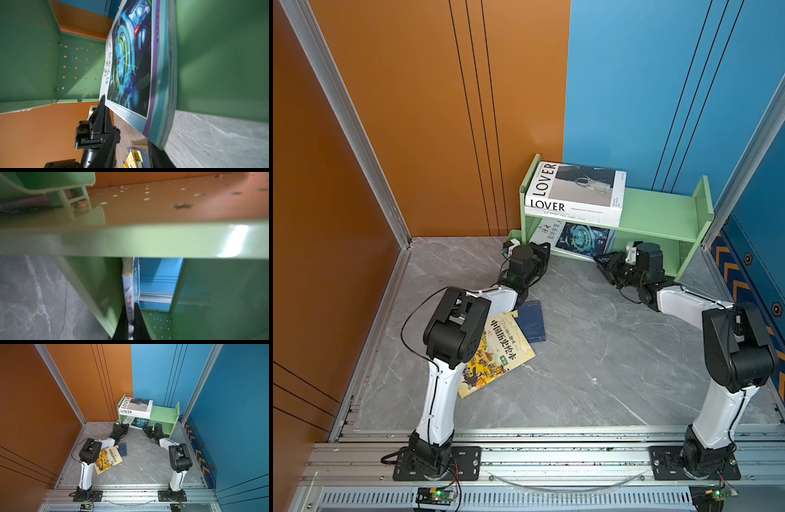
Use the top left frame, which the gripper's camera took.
sideways and up-down gripper shift to the teal sci-fi book near (131, 65) - Right: 1 mm, up: 48 mm.
viewer distance to the teal sci-fi book near (131, 65) - 129 mm.
